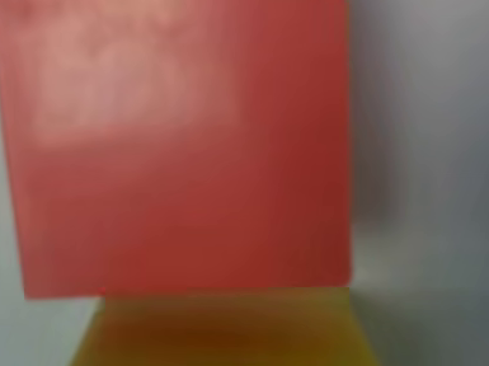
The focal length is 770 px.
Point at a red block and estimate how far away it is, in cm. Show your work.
Location: (174, 92)
Edge pixels: (4, 130), (347, 121)
Span in the image = √((347 − 4)² + (130 − 121)²) = 343 px
True span ≈ 3.8 cm
Distance = focal length × true span / span in the image = 770 × 3.8 / 343 = 8.5 cm
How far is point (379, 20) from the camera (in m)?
0.13
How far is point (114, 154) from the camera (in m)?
0.09
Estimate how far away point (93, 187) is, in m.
0.09
